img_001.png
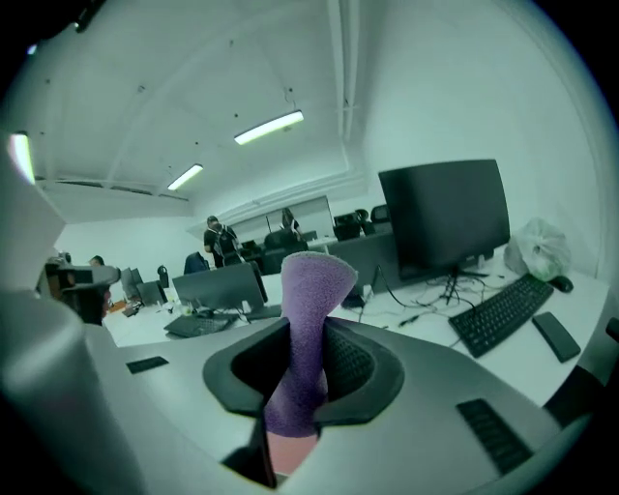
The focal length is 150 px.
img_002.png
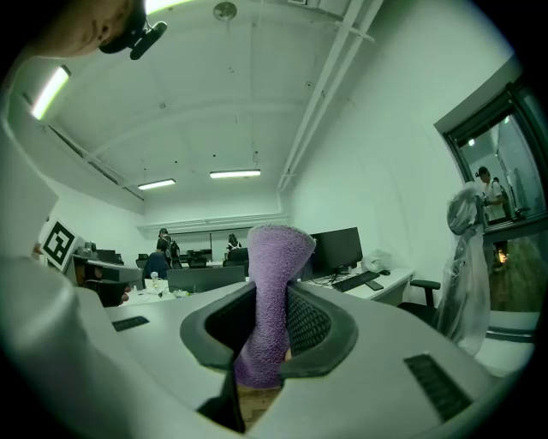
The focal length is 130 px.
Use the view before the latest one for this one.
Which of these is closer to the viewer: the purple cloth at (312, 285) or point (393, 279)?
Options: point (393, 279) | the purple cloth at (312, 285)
the purple cloth at (312, 285)
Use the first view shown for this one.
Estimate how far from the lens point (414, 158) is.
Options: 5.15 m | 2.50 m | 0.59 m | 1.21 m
1.21 m
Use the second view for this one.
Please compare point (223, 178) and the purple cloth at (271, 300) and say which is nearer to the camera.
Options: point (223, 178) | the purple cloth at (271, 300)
the purple cloth at (271, 300)
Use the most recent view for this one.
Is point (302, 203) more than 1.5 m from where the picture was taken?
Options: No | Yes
Yes
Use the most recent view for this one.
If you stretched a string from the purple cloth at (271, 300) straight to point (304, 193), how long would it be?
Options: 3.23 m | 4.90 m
3.23 m
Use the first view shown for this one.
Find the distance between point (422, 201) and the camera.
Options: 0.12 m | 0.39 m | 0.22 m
0.39 m
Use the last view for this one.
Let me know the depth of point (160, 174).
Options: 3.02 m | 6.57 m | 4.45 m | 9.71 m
3.02 m
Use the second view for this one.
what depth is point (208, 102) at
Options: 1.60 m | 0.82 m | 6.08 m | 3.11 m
1.60 m
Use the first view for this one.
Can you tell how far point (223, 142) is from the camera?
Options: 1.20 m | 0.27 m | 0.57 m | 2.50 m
2.50 m
